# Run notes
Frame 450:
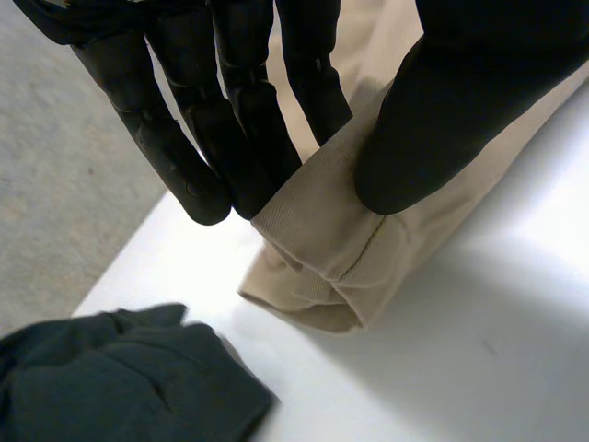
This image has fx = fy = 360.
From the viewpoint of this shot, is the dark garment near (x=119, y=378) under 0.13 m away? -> no
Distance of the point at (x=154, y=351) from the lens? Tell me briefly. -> About 0.207 m.
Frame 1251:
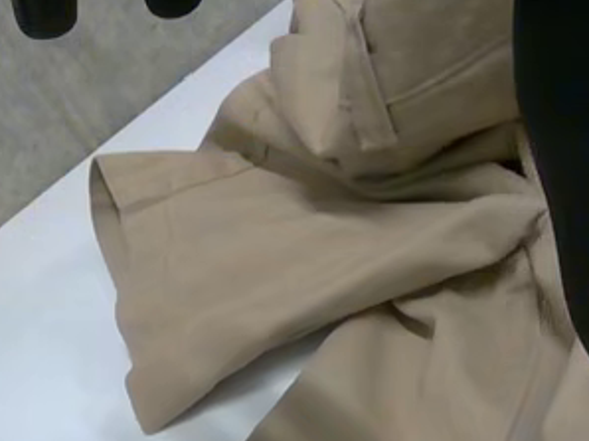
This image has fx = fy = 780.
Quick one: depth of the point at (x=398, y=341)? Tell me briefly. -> Somewhere near 0.293 m.
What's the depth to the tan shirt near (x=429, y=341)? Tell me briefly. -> About 0.285 m.
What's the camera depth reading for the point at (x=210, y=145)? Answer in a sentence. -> It's roughly 0.515 m from the lens.
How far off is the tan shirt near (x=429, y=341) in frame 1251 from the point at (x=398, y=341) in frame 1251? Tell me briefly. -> About 0.013 m, straight-line.
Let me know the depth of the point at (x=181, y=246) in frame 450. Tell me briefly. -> Somewhere near 0.387 m.
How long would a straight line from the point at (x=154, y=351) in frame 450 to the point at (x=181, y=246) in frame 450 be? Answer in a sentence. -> The distance is about 0.192 m.
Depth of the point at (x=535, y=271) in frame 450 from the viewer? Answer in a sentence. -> It's roughly 0.131 m from the lens.
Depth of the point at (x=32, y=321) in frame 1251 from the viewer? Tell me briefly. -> Depth: 0.478 m.
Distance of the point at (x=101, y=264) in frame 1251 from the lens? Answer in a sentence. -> I'd say 0.497 m.
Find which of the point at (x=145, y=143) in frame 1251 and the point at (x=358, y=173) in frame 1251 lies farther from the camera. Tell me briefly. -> The point at (x=145, y=143) in frame 1251, I'd say.
